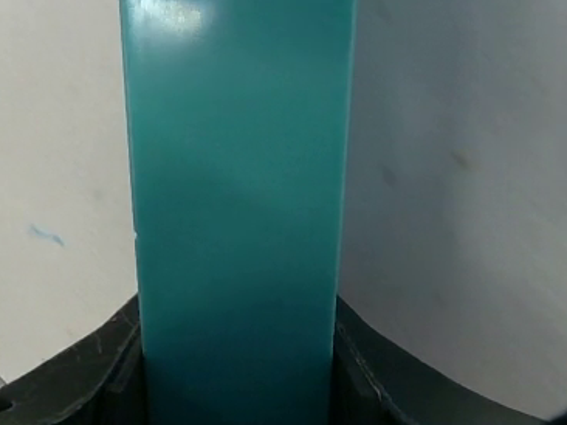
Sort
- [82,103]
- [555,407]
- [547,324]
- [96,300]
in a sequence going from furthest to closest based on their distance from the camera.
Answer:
1. [96,300]
2. [82,103]
3. [547,324]
4. [555,407]

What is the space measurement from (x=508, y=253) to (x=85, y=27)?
0.12 meters

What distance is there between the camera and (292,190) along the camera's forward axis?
0.09 meters

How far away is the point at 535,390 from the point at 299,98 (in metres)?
0.09

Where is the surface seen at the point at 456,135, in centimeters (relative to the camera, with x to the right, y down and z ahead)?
(3.4, -1.5, 12.2)

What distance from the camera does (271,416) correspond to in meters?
0.10

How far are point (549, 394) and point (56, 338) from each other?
156 millimetres

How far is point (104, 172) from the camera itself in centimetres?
17.0

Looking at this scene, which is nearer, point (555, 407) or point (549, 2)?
point (555, 407)

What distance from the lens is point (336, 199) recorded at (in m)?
0.09

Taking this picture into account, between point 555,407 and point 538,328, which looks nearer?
point 555,407

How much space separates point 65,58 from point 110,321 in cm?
8.5

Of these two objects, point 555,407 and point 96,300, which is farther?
point 96,300

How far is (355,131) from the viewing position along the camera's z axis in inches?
5.18

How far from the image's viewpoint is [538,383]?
0.435ft

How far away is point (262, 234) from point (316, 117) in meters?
0.02

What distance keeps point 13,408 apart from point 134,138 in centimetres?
4.1

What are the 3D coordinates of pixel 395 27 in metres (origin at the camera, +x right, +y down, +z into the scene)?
(0.022, -0.036, 0.120)

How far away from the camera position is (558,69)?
0.362ft

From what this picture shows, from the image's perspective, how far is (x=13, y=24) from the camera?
166 millimetres

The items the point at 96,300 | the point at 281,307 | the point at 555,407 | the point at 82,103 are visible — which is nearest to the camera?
the point at 555,407

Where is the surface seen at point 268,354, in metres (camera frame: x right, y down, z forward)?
(-0.002, 0.023, 0.099)

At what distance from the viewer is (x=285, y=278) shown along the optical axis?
9.6 cm
